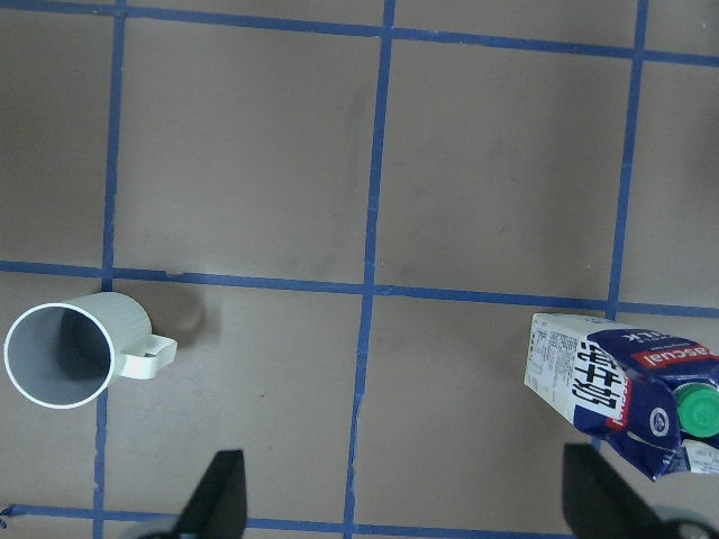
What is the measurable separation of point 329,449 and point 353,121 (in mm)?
315

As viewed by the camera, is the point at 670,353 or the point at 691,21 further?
the point at 691,21

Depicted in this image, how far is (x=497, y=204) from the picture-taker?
49.5 cm

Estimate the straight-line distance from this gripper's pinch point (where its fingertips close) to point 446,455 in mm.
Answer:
381

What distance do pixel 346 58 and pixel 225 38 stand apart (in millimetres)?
112

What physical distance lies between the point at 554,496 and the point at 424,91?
1.365 ft

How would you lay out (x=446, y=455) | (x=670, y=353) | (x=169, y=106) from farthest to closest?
(x=446, y=455)
(x=169, y=106)
(x=670, y=353)

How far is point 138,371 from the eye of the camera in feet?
1.372

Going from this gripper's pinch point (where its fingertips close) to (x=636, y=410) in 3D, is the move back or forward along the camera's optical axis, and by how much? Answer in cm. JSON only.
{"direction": "forward", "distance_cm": 19.1}

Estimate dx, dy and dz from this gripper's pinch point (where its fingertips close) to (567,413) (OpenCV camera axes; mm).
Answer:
(151, 57, 253)

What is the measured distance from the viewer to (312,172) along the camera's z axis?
0.487 metres

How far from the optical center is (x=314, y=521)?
515mm

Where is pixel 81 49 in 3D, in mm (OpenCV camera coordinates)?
(-254, -199, 472)

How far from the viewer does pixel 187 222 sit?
0.488 m

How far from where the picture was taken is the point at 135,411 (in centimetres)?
50.2

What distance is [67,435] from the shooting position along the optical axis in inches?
19.74

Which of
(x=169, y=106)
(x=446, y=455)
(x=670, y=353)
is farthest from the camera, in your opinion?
(x=446, y=455)

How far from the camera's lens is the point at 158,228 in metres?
0.487

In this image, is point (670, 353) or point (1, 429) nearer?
point (670, 353)

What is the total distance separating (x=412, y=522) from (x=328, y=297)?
241mm

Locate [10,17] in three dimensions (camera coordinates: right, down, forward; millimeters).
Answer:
(-317, -228, 467)

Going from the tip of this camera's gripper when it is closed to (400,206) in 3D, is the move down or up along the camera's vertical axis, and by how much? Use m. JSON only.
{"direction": "up", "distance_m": 0.117}

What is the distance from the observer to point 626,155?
49.5cm

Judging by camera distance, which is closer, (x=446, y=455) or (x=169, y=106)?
(x=169, y=106)

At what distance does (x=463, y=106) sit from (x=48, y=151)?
38.4 cm

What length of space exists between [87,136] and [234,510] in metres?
0.448

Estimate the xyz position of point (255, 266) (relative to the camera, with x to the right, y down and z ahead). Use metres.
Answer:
(-0.100, -0.003, 0.493)
